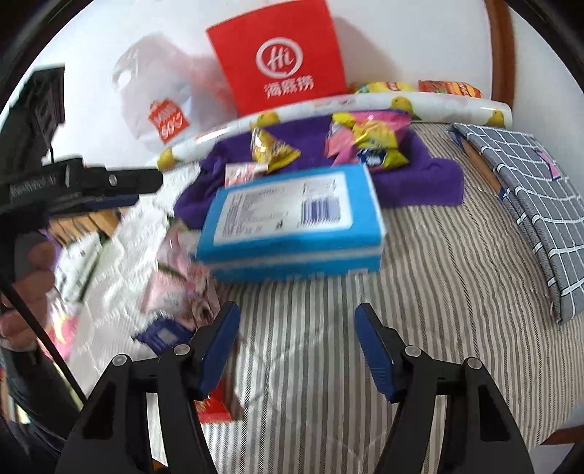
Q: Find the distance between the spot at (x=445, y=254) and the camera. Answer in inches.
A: 7.2 inches
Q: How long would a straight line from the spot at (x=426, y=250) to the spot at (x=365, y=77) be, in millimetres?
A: 475 millimetres
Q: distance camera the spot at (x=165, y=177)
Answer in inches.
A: 17.6 inches
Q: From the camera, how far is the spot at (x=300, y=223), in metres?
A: 0.169 metres
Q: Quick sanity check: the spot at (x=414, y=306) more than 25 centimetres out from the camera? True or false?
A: False
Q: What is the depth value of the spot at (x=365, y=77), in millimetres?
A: 412 millimetres
